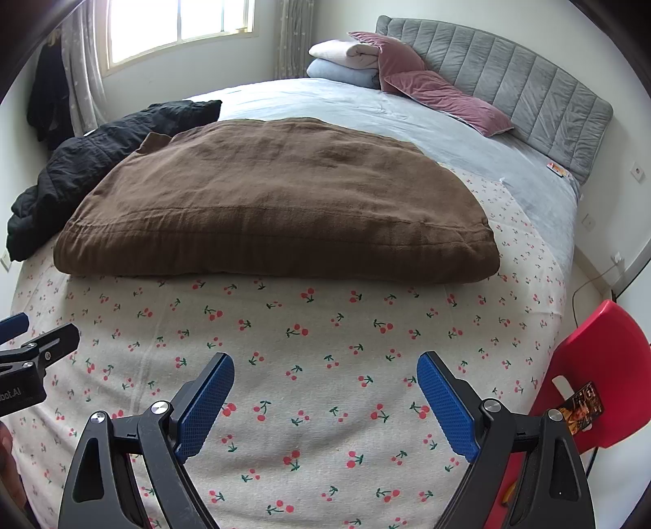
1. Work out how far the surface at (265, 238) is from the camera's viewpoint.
20.5 centimetres
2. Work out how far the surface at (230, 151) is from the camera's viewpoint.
29.8 centimetres
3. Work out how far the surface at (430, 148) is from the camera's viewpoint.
56.7 centimetres
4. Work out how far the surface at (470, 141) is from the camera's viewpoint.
70.2 centimetres
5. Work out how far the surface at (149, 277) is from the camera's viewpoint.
21.5 centimetres
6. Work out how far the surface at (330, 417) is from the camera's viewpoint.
16.2 centimetres
